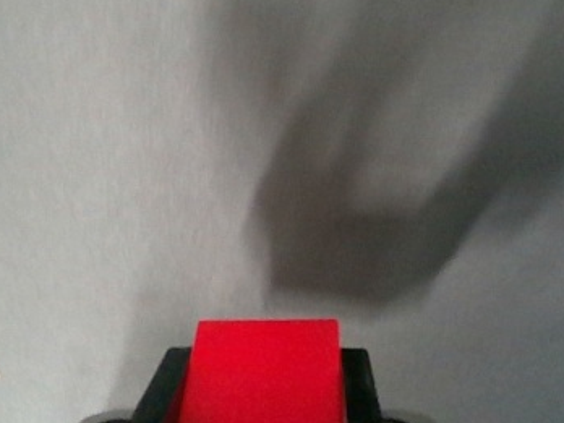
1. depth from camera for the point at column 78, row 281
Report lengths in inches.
approximately 7.6 inches
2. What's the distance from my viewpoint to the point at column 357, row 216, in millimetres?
approximately 165 millimetres
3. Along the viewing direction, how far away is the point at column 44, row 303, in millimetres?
approximately 201 millimetres
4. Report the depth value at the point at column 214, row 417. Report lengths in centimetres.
approximately 13.2 centimetres
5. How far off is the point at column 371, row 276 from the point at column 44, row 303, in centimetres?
approximately 10.4 centimetres
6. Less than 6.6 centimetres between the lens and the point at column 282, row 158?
no
